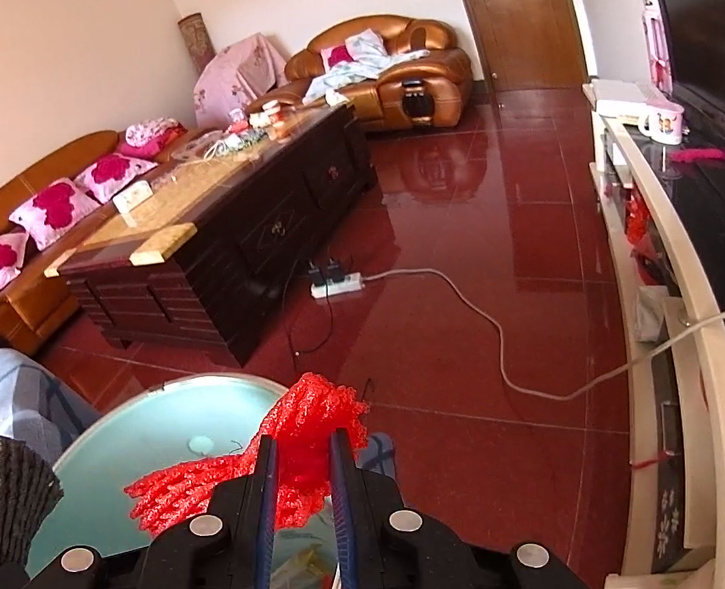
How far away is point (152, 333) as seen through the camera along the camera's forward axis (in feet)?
4.188

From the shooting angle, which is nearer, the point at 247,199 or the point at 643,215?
the point at 643,215

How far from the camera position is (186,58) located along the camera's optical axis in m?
3.479

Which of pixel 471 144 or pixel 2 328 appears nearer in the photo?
pixel 2 328

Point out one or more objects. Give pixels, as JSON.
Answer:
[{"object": "red foam net", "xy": [305, 437]}]

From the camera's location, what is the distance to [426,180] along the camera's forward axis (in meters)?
1.909

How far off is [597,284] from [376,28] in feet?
8.391

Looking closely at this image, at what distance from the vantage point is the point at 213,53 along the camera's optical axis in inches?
143.47

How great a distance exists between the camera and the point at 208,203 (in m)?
1.099

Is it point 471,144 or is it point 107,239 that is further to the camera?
point 471,144

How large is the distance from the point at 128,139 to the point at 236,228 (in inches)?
79.34

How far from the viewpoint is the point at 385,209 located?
1.752m

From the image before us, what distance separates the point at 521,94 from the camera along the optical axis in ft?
9.612

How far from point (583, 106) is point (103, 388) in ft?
10.571

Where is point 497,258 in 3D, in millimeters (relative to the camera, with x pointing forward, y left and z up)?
(1293, -432, 121)

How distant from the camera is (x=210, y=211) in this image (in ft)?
3.518

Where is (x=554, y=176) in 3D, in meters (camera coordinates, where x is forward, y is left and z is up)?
(1.663, -0.852, 0.527)

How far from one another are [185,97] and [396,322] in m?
3.501
